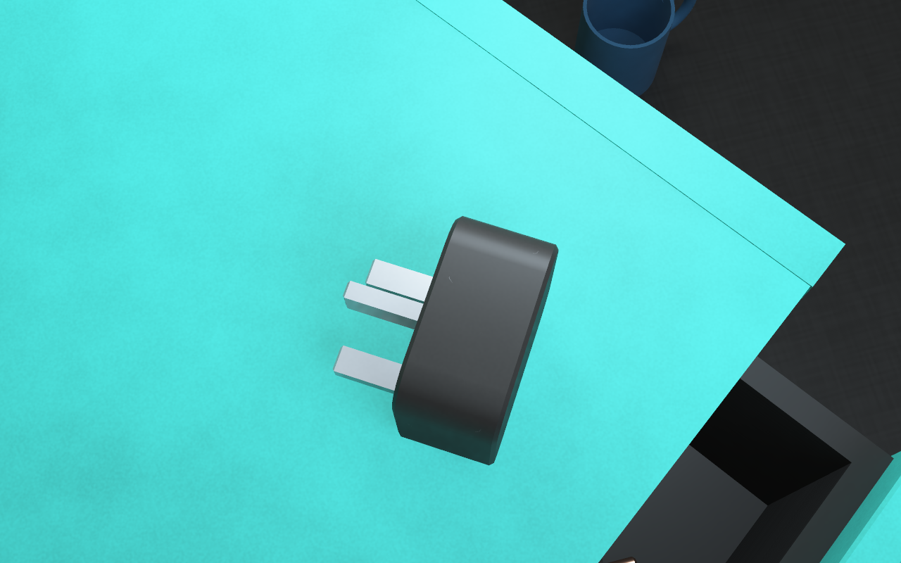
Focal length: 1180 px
**Question:** Going by depth from the camera, is the spot at pixel [654, 424] the nearer one relative to the charger near [457, 336]?
**Answer:** no

**Question:** Pick the farther one: the spot at pixel [536, 252] or the spot at pixel [333, 267].
**Answer:** the spot at pixel [333, 267]

**Question:** In terms of distance from the camera, by what margin does the spot at pixel [659, 19] exceed the spot at pixel [380, 367]?
**Answer:** 73.5 cm

**Question:** Depth of the spot at pixel [760, 227] from the viewer?
**Answer:** 29.2 cm

